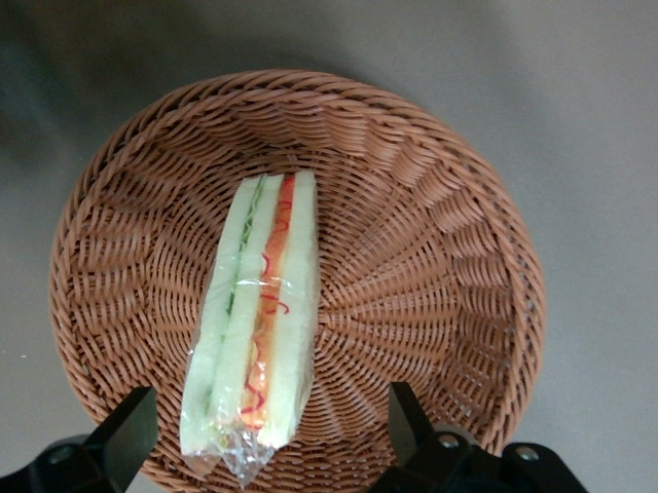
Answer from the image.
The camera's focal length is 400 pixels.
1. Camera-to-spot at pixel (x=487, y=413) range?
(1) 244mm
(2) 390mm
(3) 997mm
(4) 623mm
1
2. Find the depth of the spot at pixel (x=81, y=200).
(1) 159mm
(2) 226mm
2
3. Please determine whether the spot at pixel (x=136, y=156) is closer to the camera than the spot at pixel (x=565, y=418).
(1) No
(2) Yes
2
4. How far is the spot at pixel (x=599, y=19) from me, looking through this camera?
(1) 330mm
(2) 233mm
2
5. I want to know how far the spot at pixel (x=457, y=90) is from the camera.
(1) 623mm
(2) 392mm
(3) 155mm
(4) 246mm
4
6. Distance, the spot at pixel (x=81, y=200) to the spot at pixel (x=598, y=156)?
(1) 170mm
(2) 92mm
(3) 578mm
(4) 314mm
4
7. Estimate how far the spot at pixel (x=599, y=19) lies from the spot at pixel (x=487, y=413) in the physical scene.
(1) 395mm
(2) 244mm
2
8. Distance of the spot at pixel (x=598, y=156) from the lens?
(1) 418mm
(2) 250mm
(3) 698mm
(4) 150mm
2
